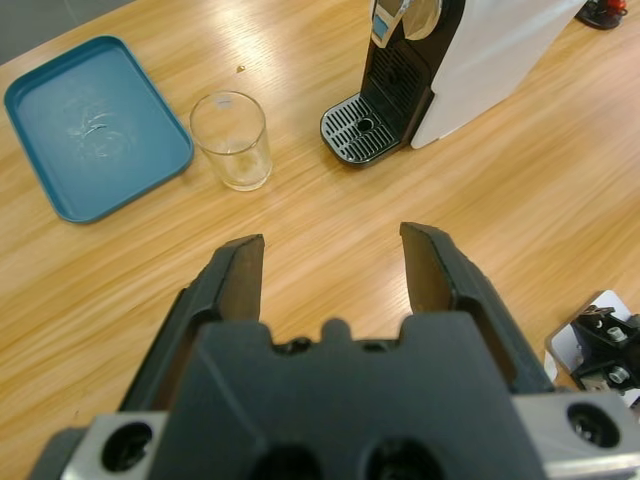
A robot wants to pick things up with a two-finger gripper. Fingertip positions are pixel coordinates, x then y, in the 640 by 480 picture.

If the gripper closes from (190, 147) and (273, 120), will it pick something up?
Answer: Yes

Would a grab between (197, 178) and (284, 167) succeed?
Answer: No

